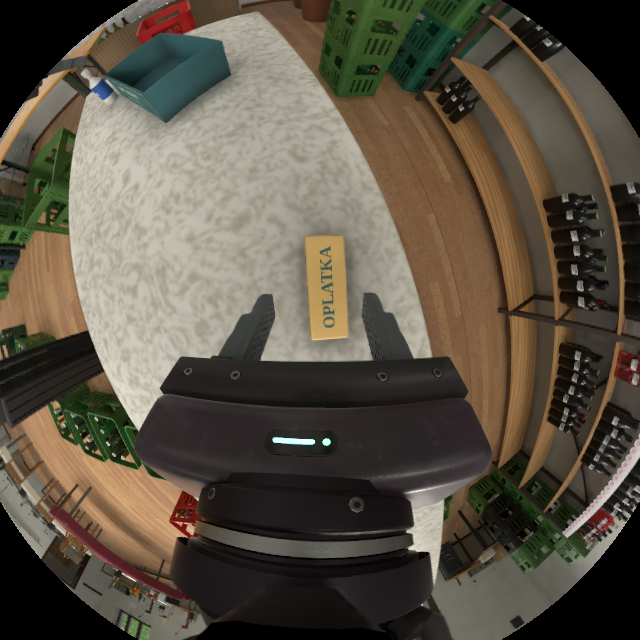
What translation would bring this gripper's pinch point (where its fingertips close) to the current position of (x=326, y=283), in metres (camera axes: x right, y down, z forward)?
(0.009, -0.029, 0.081)

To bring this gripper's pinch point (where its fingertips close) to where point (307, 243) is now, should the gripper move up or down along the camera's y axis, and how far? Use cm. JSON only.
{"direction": "up", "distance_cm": 7.3}

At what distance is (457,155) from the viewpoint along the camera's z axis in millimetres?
984

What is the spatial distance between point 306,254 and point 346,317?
84 millimetres

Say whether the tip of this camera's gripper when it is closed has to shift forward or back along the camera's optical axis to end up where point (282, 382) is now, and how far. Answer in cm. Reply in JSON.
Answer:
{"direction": "back", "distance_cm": 9.4}

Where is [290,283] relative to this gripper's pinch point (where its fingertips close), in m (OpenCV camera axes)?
(-0.034, -0.032, 0.095)

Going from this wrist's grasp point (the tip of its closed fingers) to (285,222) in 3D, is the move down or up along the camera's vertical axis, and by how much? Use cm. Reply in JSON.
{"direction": "up", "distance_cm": 10.5}

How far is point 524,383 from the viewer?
3.920 feet

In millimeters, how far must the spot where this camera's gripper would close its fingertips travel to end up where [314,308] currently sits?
84

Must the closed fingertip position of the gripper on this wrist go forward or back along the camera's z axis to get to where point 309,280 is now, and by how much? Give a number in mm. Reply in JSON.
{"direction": "forward", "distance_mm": 78}

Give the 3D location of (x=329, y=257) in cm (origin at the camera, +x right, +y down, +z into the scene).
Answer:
(1.1, -7.0, 24.0)

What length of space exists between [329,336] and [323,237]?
11.3 centimetres

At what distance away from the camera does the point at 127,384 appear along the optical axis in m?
0.252

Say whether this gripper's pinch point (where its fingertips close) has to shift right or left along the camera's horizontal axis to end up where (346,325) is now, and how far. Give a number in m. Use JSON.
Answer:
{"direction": "right", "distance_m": 0.032}

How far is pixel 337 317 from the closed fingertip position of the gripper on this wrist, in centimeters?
9.1

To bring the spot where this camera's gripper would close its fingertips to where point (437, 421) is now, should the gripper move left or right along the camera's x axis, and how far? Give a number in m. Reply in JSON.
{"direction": "right", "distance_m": 0.035}

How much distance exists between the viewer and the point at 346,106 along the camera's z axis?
2.861 ft

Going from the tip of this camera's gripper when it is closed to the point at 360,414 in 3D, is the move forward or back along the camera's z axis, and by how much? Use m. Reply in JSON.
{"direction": "back", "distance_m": 0.106}

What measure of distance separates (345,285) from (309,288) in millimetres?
41

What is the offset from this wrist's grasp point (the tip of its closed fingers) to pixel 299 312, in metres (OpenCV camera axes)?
(-0.023, 0.002, 0.102)
